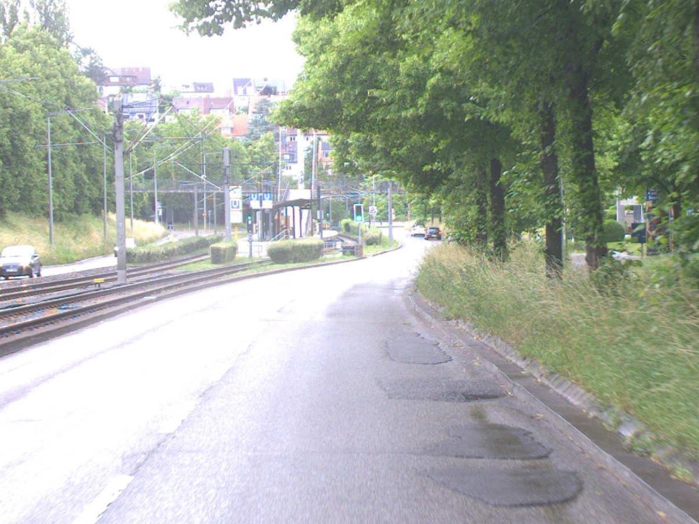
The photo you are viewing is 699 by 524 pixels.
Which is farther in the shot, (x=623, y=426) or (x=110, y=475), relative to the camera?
(x=623, y=426)

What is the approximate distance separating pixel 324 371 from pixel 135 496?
11.5 metres

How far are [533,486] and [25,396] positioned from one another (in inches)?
329

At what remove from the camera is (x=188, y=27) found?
24.4 metres

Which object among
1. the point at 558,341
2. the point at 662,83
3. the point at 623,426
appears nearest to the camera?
the point at 623,426

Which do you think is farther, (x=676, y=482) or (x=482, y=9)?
(x=482, y=9)

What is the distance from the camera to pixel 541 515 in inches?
451

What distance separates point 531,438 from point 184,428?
2.87 metres

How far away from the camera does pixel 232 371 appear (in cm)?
2323

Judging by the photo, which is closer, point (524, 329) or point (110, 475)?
point (110, 475)

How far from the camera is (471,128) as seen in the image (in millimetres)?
40234

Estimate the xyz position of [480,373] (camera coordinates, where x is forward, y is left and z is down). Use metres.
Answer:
(23.30, -1.54, 1.31)

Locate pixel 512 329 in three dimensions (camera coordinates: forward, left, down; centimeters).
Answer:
(2798, -231, 95)

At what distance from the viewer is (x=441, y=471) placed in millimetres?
13365

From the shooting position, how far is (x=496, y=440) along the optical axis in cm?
1559

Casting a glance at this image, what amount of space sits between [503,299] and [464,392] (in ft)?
27.6

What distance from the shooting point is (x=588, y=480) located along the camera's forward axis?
1283 centimetres

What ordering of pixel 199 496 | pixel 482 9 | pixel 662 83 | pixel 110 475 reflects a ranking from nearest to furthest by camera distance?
pixel 199 496
pixel 110 475
pixel 662 83
pixel 482 9

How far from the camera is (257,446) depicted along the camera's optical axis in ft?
48.6

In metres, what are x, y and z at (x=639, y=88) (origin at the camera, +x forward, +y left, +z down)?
(23.47, -3.45, -2.05)

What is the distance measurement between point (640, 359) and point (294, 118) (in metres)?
26.4

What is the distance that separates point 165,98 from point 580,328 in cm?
5409

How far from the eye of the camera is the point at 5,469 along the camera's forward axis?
13456mm
